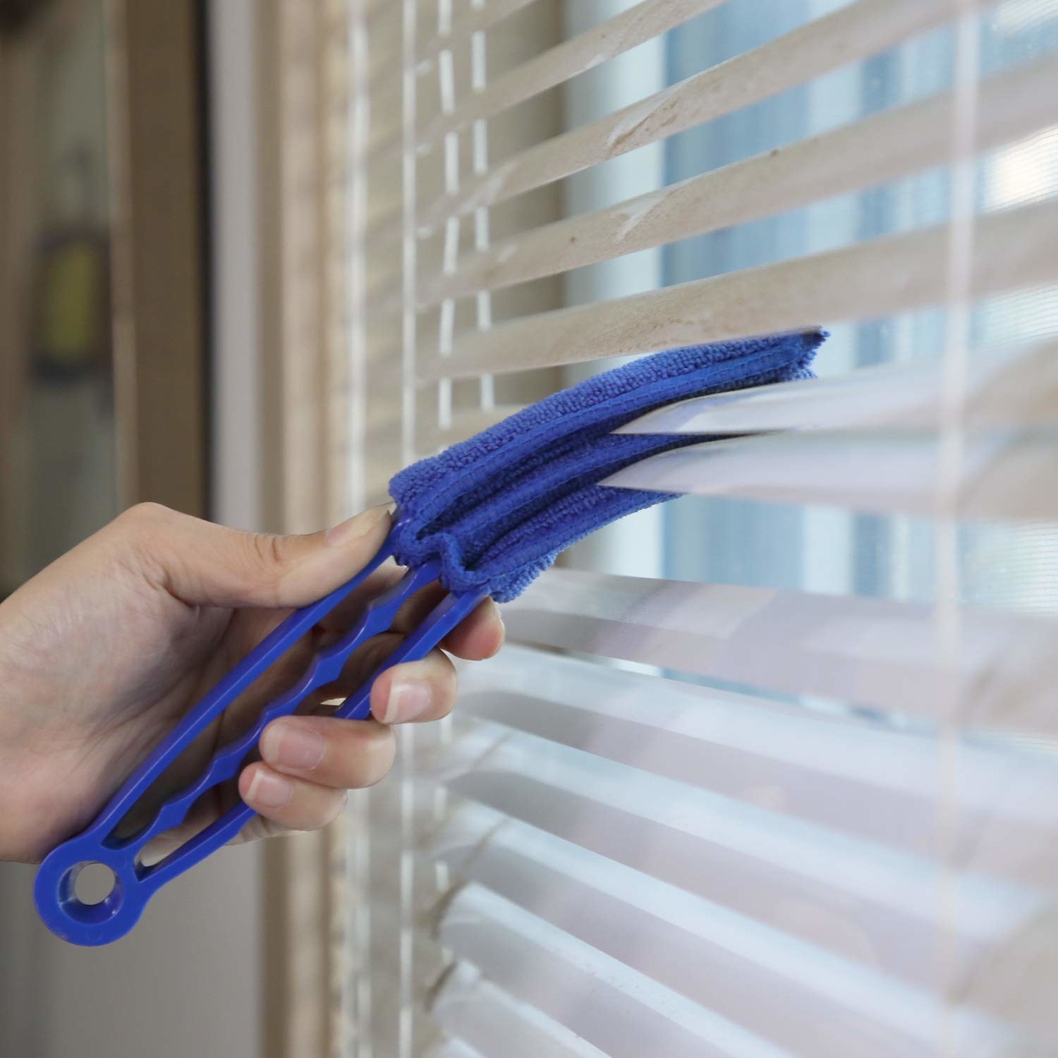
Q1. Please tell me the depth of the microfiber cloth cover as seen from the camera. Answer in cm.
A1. 37.1 cm

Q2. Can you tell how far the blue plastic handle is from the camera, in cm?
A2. 40.3 cm

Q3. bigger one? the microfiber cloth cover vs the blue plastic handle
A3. The blue plastic handle

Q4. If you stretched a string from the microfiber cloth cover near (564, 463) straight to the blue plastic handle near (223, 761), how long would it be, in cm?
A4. 11.8 cm

